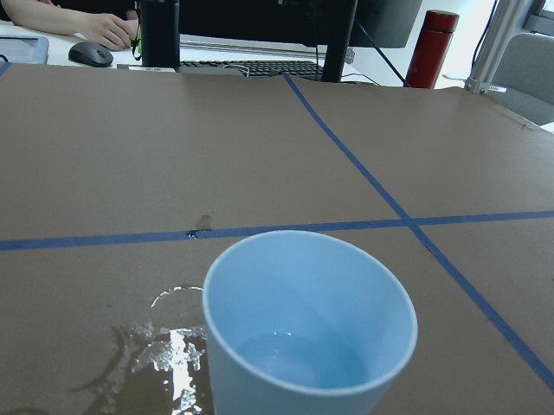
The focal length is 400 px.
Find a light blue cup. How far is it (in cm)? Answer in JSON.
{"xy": [312, 323], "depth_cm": 19.3}
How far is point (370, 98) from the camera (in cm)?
64.8
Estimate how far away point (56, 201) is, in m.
0.306
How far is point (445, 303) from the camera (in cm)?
27.4
